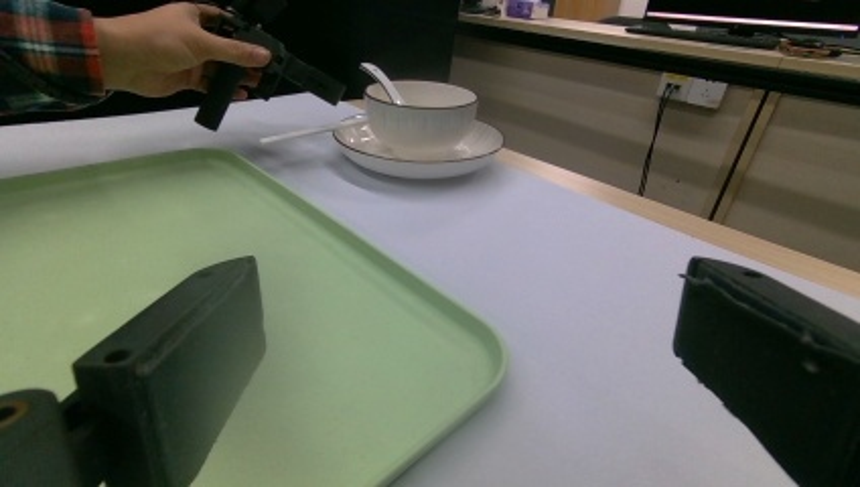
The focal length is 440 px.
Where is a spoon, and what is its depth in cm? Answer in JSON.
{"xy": [368, 67], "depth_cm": 46.6}
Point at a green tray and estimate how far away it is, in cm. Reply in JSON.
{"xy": [380, 370], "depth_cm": 21.9}
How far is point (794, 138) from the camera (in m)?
1.17
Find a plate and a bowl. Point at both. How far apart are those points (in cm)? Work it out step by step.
Plate: at (457, 161), depth ≈ 40.3 cm
Bowl: at (422, 126), depth ≈ 40.5 cm
Difference across the image ≈ 4.5 cm
Depth difference = 40.5 − 40.3 = 0.2 cm
Distance = √(difference across the image² + depth difference²) = √(4.5² + 0.2²) = 4.5 cm
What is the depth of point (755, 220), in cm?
130.3
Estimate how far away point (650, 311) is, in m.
0.28
